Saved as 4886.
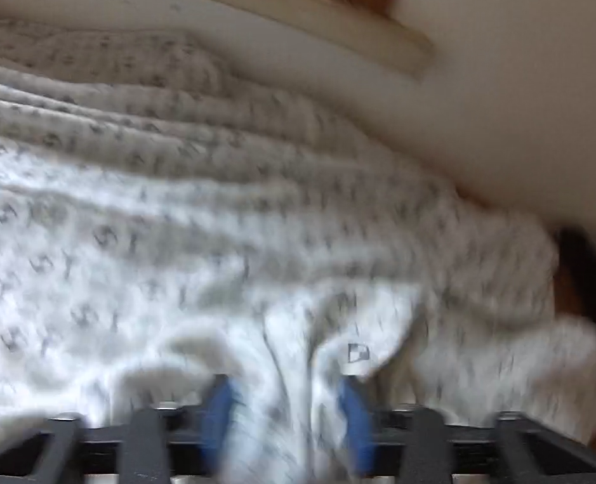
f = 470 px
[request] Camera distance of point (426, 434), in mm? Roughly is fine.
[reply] 80 mm
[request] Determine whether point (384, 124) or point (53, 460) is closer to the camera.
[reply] point (53, 460)
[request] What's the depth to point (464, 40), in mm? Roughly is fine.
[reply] 331 mm
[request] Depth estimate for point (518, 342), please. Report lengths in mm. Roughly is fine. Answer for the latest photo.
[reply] 269 mm
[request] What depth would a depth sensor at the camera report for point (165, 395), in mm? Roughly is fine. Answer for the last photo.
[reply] 146 mm
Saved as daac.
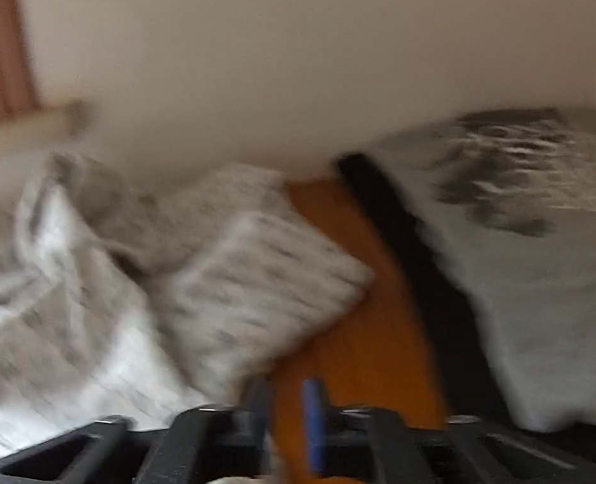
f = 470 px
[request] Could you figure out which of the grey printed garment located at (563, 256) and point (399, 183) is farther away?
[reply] point (399, 183)
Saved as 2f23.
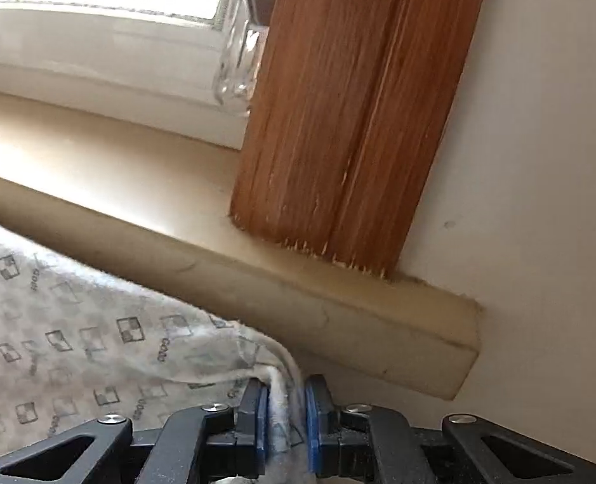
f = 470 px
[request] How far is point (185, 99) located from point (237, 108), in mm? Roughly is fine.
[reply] 41 mm
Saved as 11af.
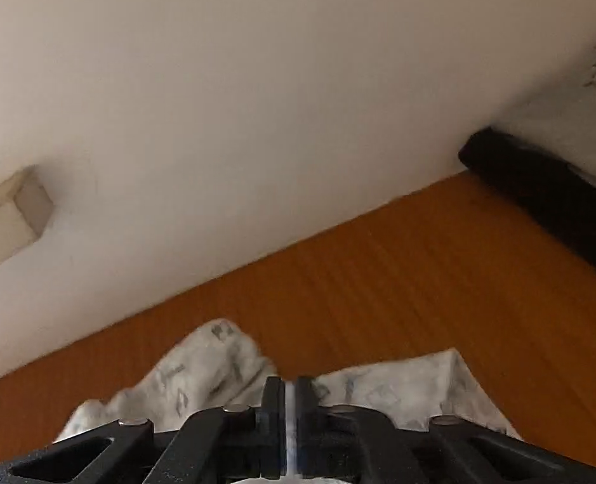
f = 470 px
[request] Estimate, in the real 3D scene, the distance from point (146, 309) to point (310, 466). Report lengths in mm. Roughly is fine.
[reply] 236 mm
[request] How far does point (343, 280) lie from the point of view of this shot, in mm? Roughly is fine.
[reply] 262 mm
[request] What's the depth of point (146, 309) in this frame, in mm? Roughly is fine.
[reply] 300 mm
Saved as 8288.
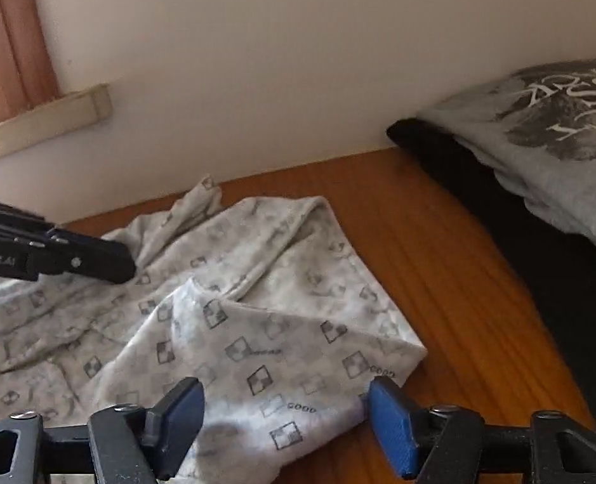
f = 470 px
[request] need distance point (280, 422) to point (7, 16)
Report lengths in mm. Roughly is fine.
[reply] 393 mm
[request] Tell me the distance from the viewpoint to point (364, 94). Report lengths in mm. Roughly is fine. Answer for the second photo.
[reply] 454 mm
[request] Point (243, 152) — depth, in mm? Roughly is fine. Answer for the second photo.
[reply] 457 mm
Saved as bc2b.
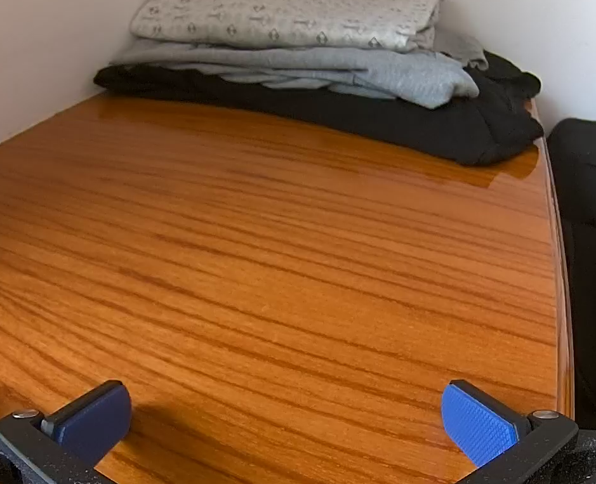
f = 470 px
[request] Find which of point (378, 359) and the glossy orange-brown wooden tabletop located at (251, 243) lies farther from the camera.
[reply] the glossy orange-brown wooden tabletop located at (251, 243)
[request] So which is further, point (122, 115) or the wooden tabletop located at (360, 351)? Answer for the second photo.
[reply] point (122, 115)
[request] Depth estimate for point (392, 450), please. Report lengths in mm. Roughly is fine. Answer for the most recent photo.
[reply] 128 mm
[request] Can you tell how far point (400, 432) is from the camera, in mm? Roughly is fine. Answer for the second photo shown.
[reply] 80 mm
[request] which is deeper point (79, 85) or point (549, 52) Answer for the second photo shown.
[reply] point (549, 52)
